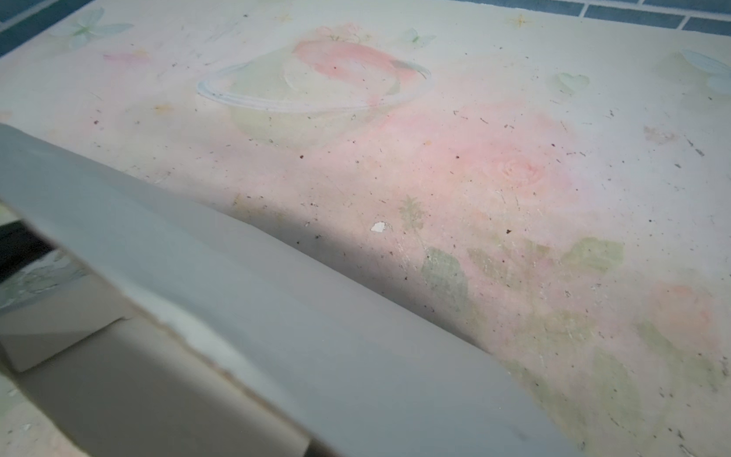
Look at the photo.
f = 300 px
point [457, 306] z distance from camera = 0.21 m
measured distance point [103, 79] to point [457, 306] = 0.48 m
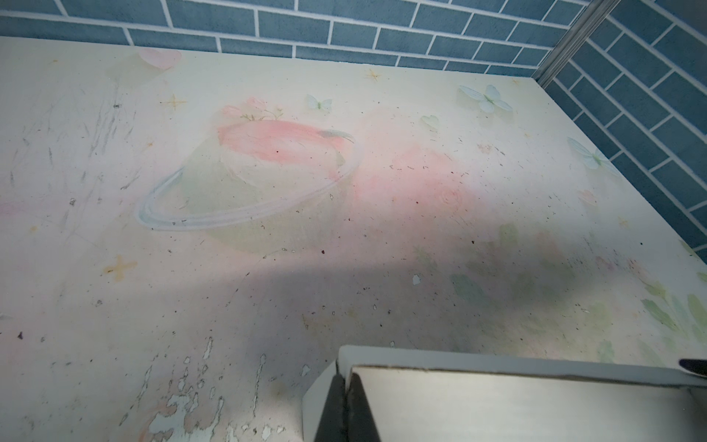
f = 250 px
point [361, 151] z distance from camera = 0.36 m
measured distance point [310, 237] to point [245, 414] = 0.16 m
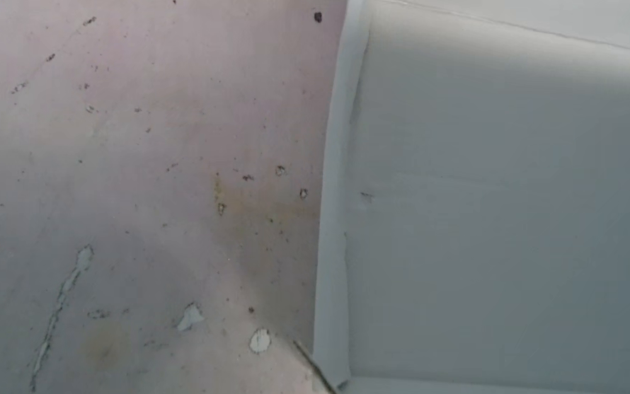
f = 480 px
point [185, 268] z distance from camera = 0.16 m
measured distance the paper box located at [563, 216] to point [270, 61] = 0.12 m
